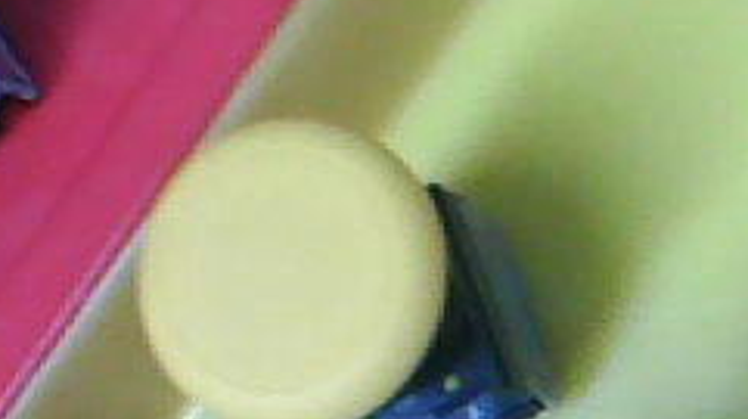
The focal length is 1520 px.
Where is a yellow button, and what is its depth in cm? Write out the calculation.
Pixel: (290, 290)
Edges: (223, 414), (362, 137)
Span in the image = sqrt((362 - 223)^2 + (414 - 137)^2) = 310 px
True span: about 3.7 cm
Depth = focal length * true span / span in the image = 1520 * 3.7 / 310 = 18.1 cm
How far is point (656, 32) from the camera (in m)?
0.25
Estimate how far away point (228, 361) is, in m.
0.18
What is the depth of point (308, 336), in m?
0.18
